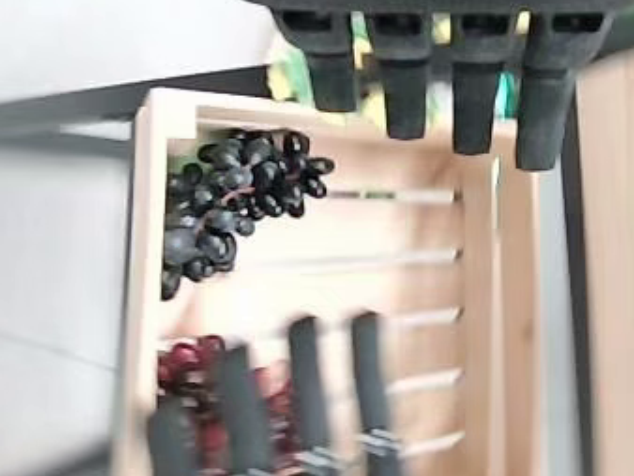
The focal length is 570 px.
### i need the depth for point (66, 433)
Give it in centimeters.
85.7

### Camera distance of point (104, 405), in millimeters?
899

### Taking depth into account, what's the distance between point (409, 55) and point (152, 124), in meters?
0.310

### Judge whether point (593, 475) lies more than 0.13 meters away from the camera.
Yes

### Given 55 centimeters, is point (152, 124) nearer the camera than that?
Yes

